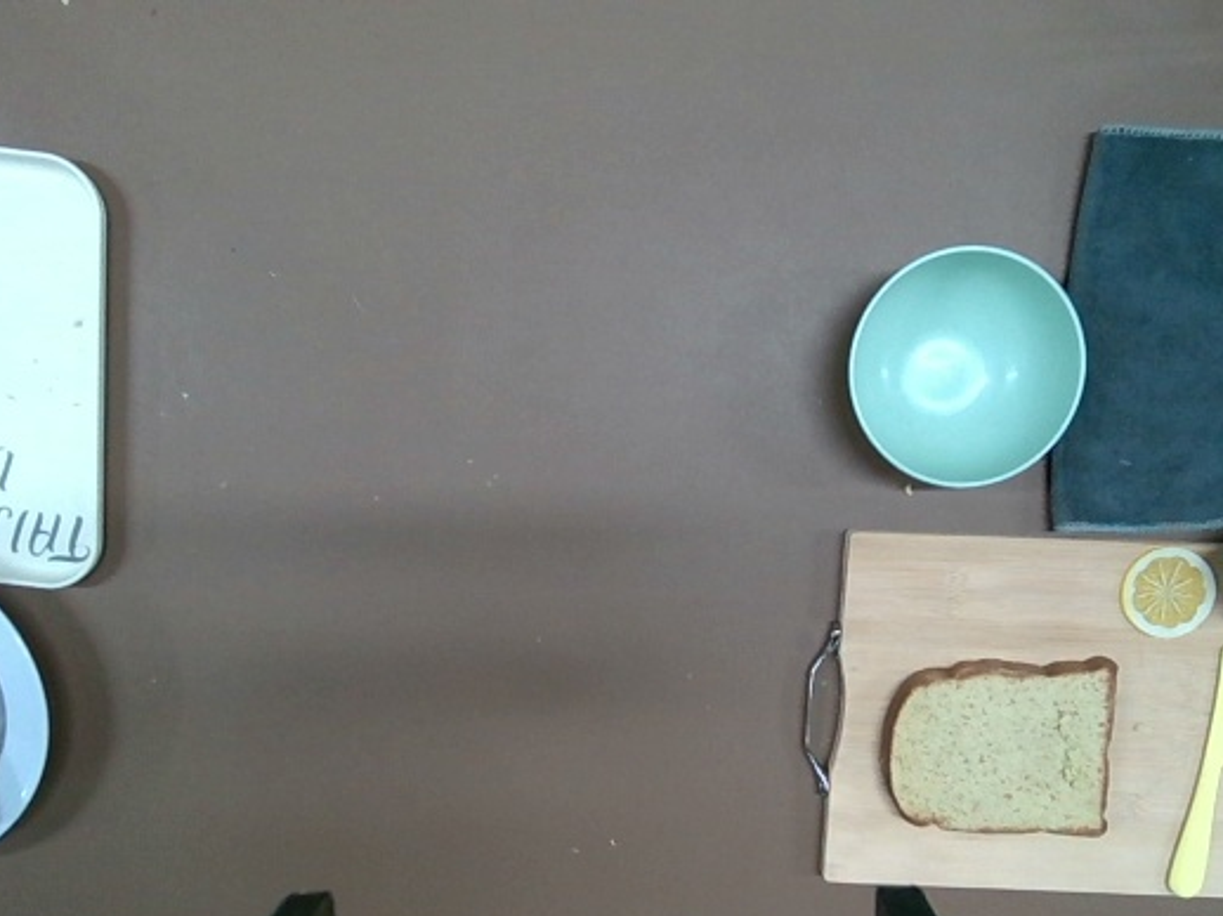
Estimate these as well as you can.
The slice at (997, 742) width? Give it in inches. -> 5.3 in
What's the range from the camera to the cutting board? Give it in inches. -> 22.7 in
